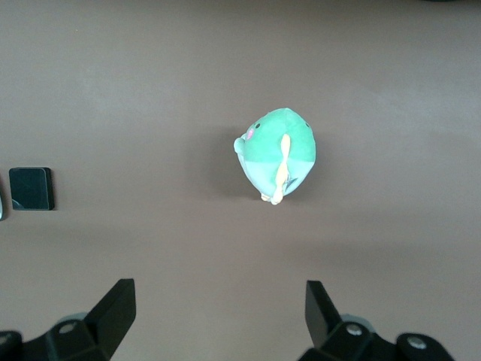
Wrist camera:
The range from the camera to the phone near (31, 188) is 56.2 centimeters.
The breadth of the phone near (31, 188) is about 7.9 centimeters.
